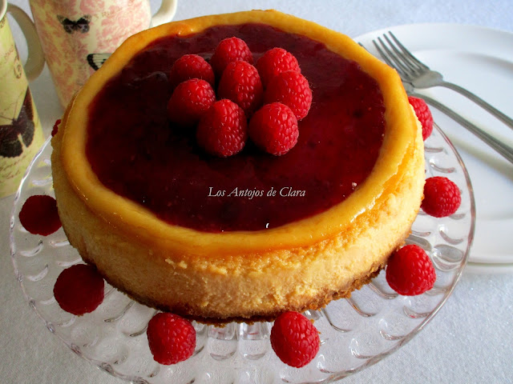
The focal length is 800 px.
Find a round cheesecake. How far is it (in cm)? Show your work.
Position in the image: (248, 193)
Edge pixels: (55, 186), (421, 170)
Size in the image = sqrt((421 - 55)^2 + (186 - 170)^2) = 366 px
Real size ≈ 18.7 cm
Distance from the camera = focal length * real size / size in the image = 800 * 18.7 / 366 = 40.9 cm
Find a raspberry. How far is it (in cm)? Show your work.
Position in the image: (223, 129)
Edge pixels: (215, 155), (231, 101)
Size in the image = sqrt((231 - 215)^2 + (155 - 101)^2) = 56 px
Real size ≈ 2.8 cm
Distance from the camera = focal length * real size / size in the image = 800 * 2.8 / 56 = 40.0 cm
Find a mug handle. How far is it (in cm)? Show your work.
Position in the image: (31, 42)
Edge pixels: (18, 7), (38, 75)
Size in the image = sqrt((38 - 18)^2 + (75 - 7)^2) = 71 px
Real size ≈ 4.9 cm
Distance from the camera = focal length * real size / size in the image = 800 * 4.9 / 71 = 55.2 cm
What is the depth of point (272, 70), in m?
0.426
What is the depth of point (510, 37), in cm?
62.5
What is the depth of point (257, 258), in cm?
38.9
